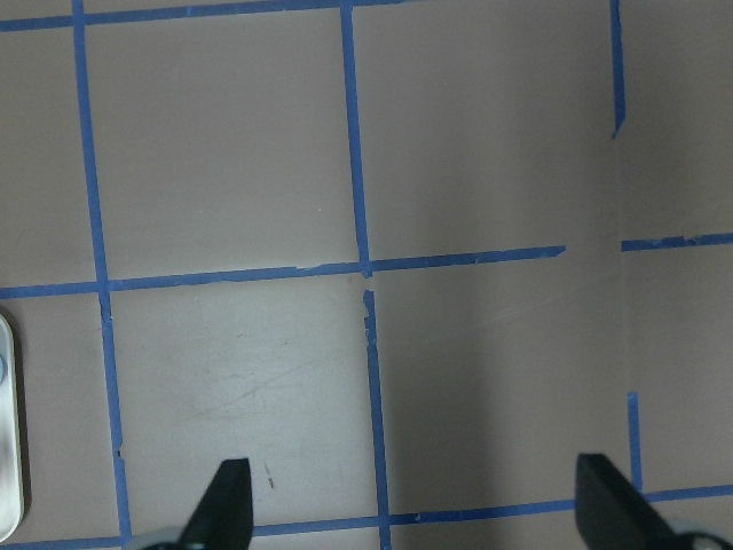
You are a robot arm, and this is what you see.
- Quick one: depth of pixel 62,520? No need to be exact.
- Pixel 62,520 is at a depth of 495 millimeters.
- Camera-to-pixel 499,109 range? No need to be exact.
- Pixel 499,109 sits 485 millimeters from the camera.
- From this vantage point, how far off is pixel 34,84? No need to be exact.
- Pixel 34,84 lies at roughly 477 millimeters from the camera.
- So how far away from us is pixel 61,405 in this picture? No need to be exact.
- The estimated depth of pixel 61,405 from the camera is 490 millimeters.
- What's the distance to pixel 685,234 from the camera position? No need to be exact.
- From the lens, pixel 685,234 is about 493 millimeters away.
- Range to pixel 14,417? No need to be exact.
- Pixel 14,417 sits 485 millimeters from the camera.
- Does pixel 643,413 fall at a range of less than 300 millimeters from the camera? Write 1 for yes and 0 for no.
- 0
